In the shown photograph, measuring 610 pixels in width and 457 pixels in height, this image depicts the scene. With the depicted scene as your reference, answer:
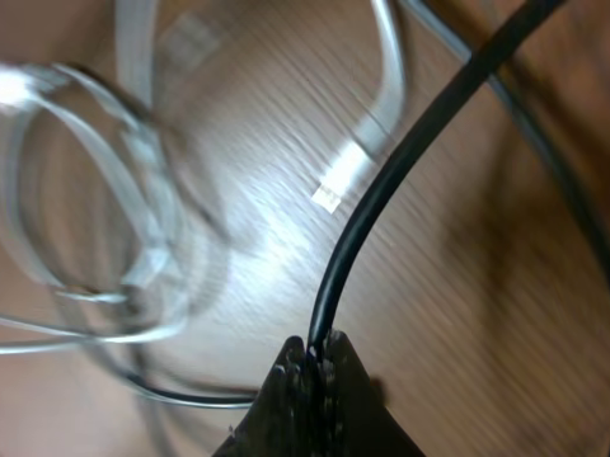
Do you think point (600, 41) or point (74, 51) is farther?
point (74, 51)

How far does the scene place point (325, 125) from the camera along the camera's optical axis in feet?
0.438

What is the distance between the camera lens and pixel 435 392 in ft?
0.480

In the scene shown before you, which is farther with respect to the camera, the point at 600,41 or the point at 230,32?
the point at 230,32

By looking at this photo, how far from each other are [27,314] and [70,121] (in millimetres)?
117

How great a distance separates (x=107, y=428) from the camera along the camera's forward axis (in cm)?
22.5

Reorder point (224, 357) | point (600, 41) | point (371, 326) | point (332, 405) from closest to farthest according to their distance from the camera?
point (332, 405)
point (600, 41)
point (371, 326)
point (224, 357)

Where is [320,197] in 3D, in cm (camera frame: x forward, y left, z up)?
(14.1, -0.5, 1.1)

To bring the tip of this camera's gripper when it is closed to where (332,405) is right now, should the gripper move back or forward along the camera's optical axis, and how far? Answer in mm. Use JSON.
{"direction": "back", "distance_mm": 31}

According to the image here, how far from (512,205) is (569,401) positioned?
67mm

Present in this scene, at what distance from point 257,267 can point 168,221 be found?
4.3 cm

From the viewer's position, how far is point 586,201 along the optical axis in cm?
11.3

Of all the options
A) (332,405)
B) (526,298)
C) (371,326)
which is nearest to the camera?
(332,405)

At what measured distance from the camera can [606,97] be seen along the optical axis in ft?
0.345

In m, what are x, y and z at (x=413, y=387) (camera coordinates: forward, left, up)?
(0.149, -0.039, -0.058)

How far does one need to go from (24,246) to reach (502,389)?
224 millimetres

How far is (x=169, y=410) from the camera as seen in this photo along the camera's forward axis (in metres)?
0.202

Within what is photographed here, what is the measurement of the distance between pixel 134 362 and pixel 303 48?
0.540 feet

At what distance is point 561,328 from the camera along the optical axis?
0.125 m

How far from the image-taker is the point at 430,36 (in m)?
0.116

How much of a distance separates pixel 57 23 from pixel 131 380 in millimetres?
164

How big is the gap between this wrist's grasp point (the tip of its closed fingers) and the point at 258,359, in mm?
82

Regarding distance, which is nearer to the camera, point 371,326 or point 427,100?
point 427,100

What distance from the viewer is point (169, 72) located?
14.9 cm

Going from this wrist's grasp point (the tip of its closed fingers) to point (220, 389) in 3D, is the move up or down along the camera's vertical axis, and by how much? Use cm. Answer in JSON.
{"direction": "down", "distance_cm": 3.8}

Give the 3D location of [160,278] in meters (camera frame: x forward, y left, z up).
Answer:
(0.179, 0.063, -0.022)

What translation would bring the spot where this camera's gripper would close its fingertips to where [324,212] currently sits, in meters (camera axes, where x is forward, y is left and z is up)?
(0.047, -0.007, 0.040)
